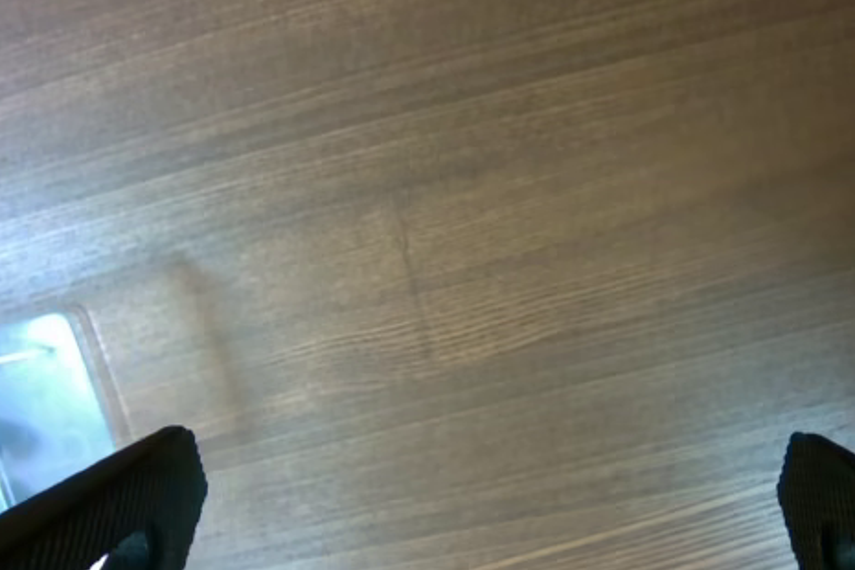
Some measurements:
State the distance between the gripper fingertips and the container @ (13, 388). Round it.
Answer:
Roughly 37 cm.
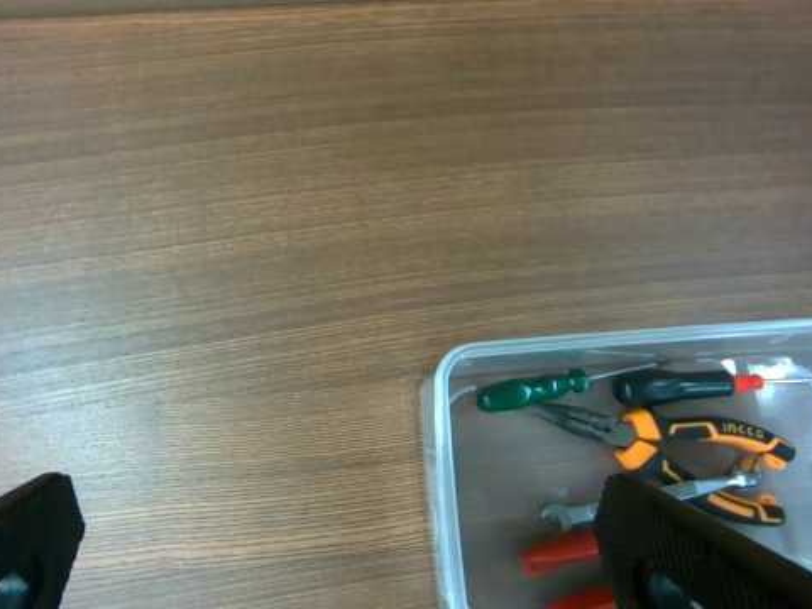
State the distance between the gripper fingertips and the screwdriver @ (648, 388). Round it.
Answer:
Roughly 31 cm.
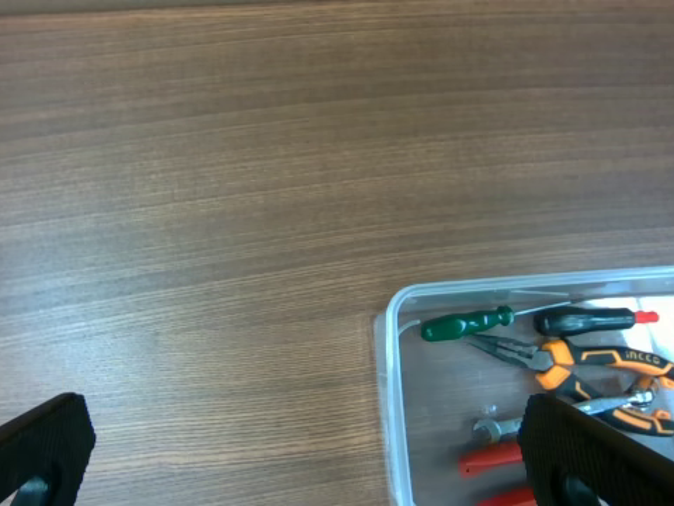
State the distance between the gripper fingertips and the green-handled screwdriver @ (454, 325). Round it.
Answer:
Roughly 27 cm.
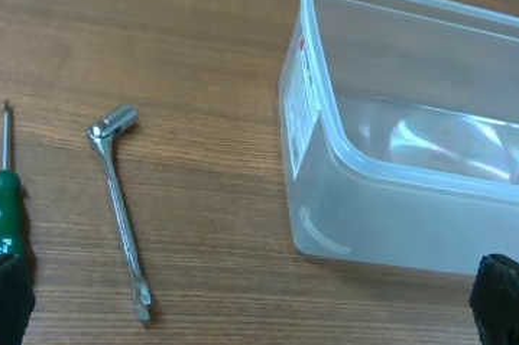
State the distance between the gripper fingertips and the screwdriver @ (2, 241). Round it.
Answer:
Roughly 18 cm.
